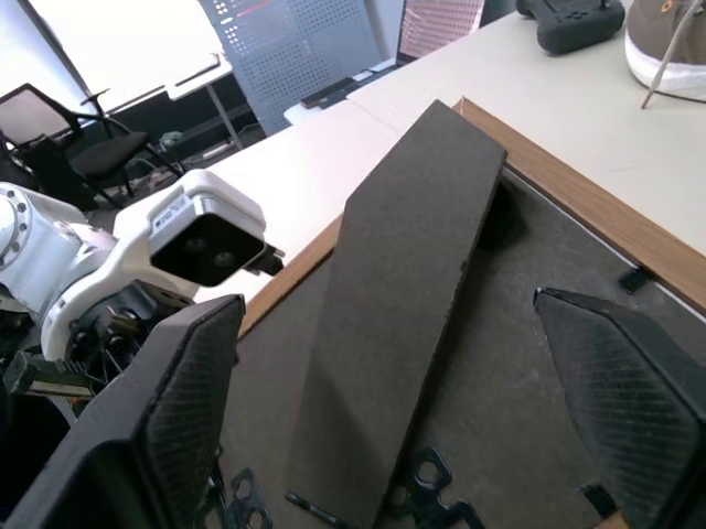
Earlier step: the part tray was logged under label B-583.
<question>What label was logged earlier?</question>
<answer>B-583</answer>
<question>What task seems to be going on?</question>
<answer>A robot seems to be handling or sorting dark parts in a wood-edged tray.</answer>
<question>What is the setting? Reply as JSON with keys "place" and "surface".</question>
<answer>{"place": "indoor workspace or lab", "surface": "white tabletop"}</answer>
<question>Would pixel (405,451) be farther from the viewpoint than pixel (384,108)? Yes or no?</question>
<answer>no</answer>
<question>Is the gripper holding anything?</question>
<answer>No, its jaws are open and nothing is clearly held between them.</answer>
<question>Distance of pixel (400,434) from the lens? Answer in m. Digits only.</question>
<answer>0.131</answer>
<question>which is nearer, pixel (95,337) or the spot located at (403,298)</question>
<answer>spot located at (403,298)</answer>
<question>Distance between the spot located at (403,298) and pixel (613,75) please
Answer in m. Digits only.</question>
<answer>0.415</answer>
